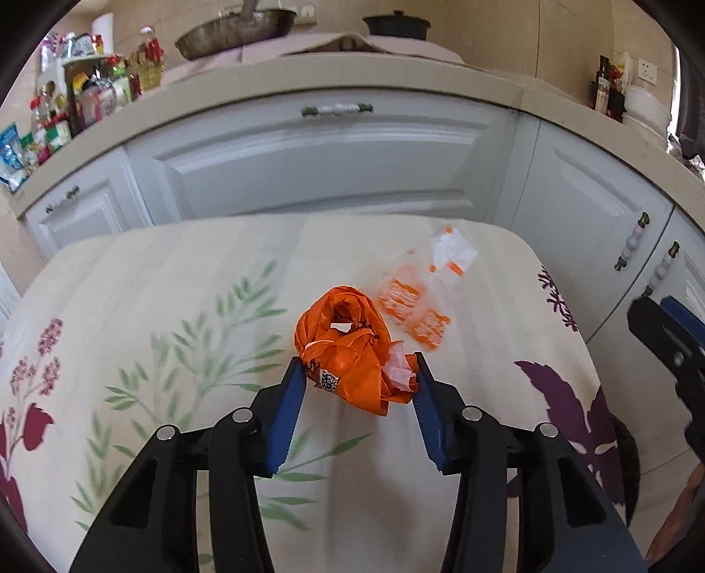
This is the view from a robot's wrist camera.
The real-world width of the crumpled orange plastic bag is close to 5 centimeters.
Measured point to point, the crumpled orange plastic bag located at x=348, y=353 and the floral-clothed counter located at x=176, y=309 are 15 centimeters apart.
